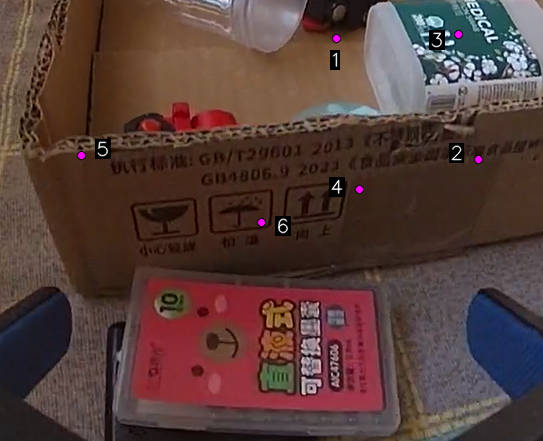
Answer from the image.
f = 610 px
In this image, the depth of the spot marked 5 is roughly 0.163 m.
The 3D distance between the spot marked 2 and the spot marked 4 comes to 0.043 m.
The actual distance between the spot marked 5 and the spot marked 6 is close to 0.065 m.
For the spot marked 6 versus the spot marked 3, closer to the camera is the spot marked 6.
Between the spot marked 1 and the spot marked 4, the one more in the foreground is the spot marked 4.
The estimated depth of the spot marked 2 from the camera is 0.197 m.
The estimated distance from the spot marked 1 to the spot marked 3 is 0.083 m.
